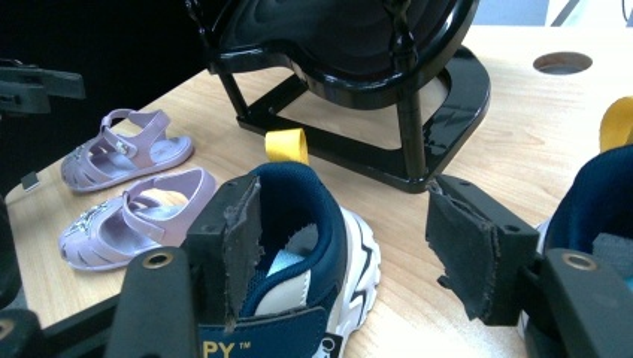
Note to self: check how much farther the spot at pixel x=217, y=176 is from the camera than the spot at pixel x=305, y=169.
About 19.6 centimetres.
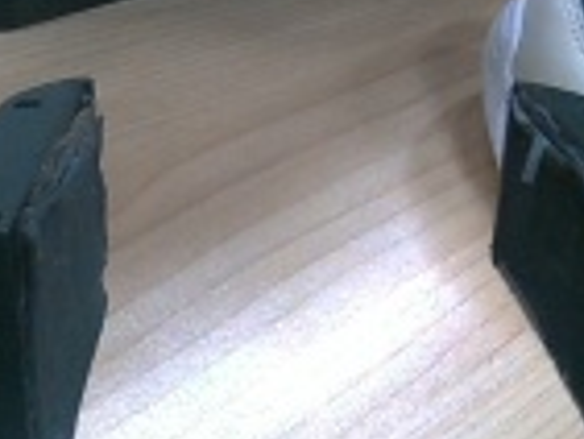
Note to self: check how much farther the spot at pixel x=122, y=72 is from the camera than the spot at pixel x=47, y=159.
About 13.0 centimetres.
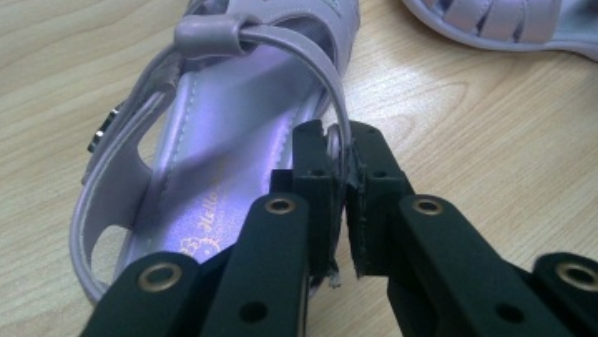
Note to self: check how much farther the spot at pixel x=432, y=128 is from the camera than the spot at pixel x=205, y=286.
About 10.1 centimetres.
